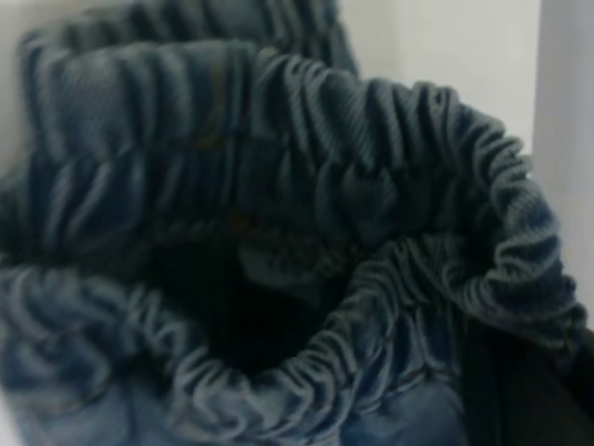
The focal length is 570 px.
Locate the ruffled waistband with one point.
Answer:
(306, 186)

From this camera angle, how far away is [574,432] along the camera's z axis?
3.31 inches

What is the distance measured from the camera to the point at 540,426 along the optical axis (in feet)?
0.279

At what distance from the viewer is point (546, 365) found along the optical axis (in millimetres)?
104

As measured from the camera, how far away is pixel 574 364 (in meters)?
0.104

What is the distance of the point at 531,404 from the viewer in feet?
0.300

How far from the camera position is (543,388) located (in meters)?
0.097

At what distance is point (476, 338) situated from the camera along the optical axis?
0.118m
